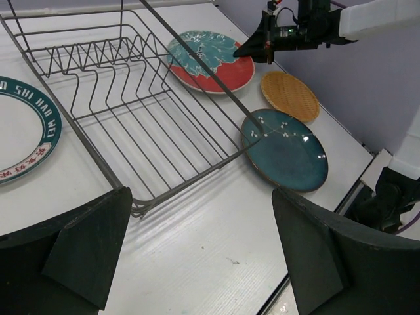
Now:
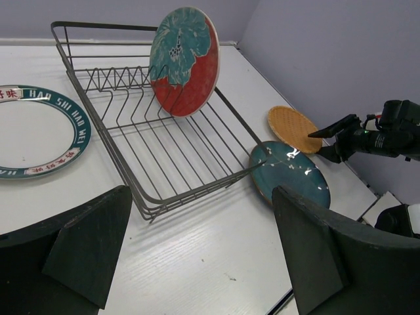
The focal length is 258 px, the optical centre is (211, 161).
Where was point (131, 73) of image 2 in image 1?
[99, 48]
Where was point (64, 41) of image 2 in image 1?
[10, 14]
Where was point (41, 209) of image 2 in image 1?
[16, 219]
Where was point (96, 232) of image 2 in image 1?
on the gripper
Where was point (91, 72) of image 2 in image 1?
[51, 51]
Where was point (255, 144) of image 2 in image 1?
[244, 115]
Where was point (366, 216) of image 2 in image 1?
[364, 178]
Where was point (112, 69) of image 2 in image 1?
[75, 46]
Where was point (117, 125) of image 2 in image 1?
[90, 111]
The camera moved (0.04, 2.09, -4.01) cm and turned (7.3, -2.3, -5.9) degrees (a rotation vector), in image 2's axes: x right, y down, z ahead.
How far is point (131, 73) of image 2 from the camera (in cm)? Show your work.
Same point in image 1: (99, 48)
Lens distortion: small
With the camera's turn undone = (99, 48) rotated by (-7.3, 2.3, 5.9) degrees = (126, 77)
Shift in x = 126 − 131 = -5 px, too small to triangulate
Depth ≈ 62.0 cm
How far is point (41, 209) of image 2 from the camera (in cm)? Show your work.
Same point in image 1: (16, 219)
Lens distortion: small
With the camera's turn undone = (16, 219) rotated by (-7.3, 2.3, 5.9) degrees = (19, 232)
Shift in y = 232 − 209 = 23 px
Pixels from centre = 232 − 161 = 71 px
Depth = (focal length × move down − pixels from centre × move ahead) ÷ shift = (258 × 2.09 − 71 × (-4.01)) ÷ 23 = (539.22 − (-284.71)) ÷ 23 = 823.93 ÷ 23 = 35.8 cm
